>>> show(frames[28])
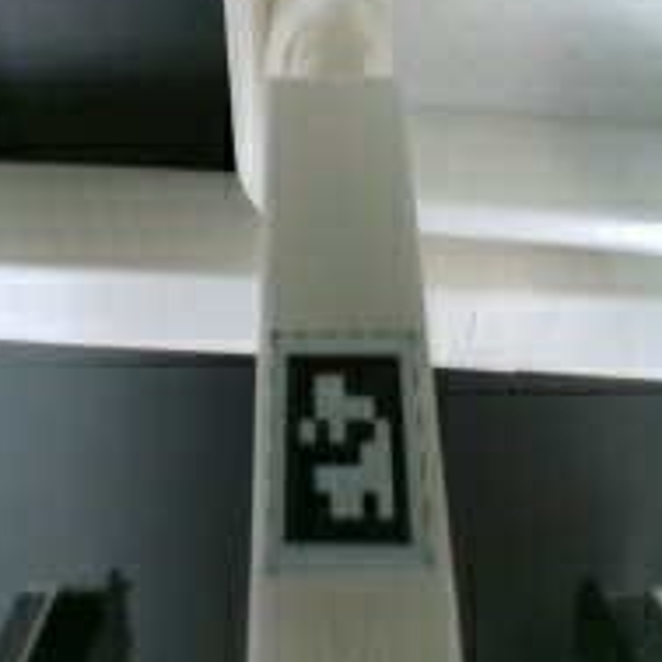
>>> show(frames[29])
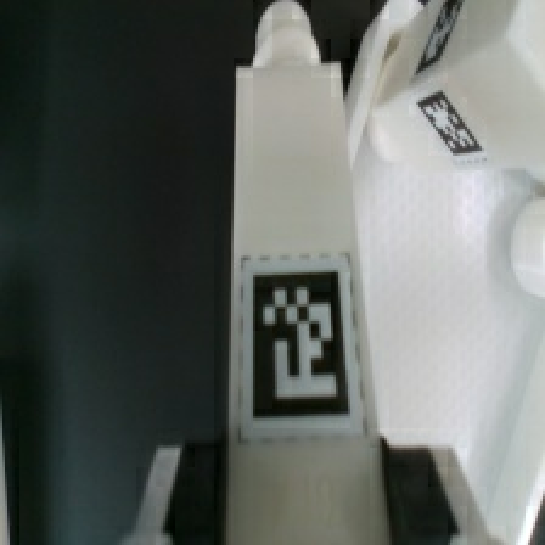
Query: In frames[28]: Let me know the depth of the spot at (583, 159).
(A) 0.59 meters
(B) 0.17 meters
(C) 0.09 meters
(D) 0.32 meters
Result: B
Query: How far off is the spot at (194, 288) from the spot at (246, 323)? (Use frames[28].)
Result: 0.02 meters
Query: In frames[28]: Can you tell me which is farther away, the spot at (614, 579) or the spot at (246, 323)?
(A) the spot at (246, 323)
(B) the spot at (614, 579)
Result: B
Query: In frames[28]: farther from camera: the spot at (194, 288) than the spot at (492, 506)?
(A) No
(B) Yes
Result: A
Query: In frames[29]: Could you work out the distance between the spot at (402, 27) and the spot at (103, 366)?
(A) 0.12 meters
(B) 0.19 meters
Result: B
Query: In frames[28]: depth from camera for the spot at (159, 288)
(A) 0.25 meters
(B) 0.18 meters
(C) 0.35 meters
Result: B
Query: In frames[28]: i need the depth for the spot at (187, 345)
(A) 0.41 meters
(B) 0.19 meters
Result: B
